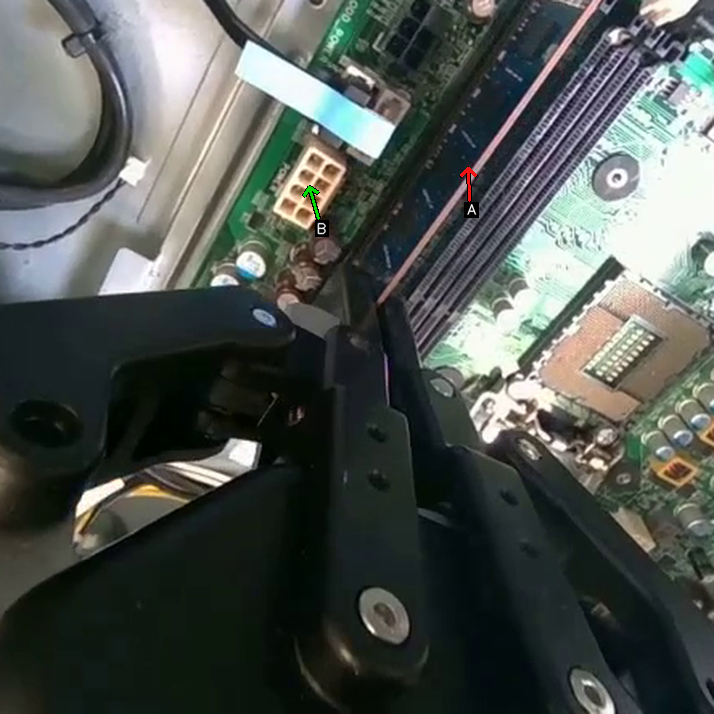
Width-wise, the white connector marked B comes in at 0.01 m.
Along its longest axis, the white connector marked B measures 0.02 m.
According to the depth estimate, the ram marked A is 0.13 m from the camera.
